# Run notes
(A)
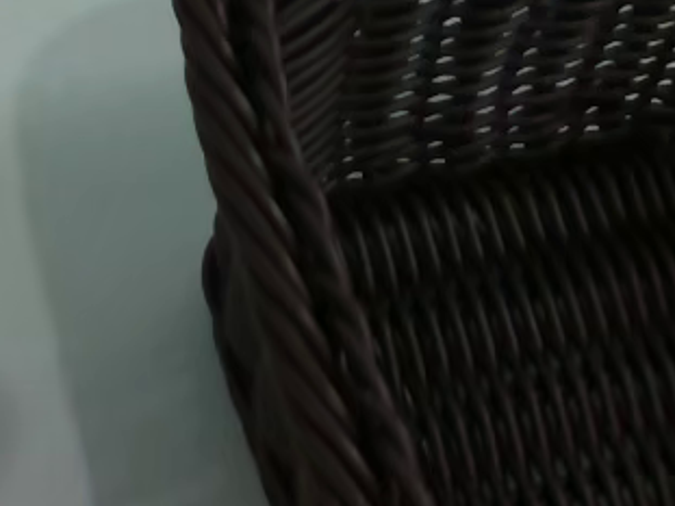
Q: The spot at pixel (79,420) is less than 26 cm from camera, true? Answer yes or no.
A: no
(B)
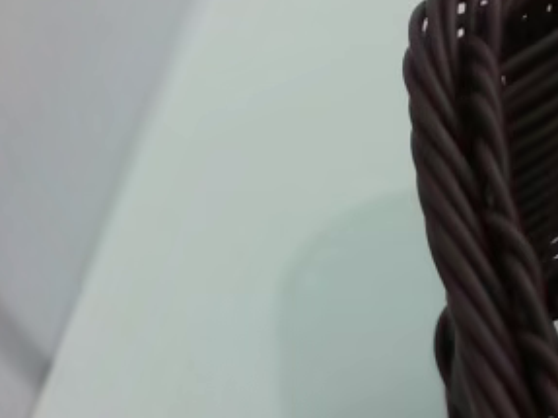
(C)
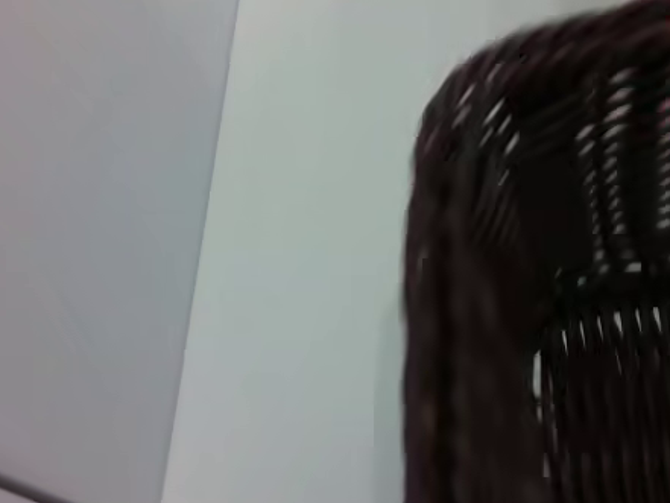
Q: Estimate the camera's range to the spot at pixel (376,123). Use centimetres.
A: 44.6 cm
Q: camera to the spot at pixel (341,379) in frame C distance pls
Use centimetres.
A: 38.9 cm
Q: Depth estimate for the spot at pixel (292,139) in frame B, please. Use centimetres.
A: 41.6 cm
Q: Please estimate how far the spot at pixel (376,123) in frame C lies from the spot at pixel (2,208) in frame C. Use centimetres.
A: 19.9 cm
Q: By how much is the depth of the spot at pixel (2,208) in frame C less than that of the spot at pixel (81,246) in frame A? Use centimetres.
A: 5.7 cm
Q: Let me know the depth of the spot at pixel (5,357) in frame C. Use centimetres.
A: 29.8 cm
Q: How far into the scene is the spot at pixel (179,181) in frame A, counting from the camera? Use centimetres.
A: 37.4 cm
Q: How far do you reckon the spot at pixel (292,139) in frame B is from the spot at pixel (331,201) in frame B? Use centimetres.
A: 2.9 cm
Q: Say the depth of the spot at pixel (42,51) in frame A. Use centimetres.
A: 36.9 cm
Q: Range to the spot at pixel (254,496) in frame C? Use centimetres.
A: 37.4 cm
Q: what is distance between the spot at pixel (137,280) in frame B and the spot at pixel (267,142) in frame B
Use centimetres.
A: 6.8 cm
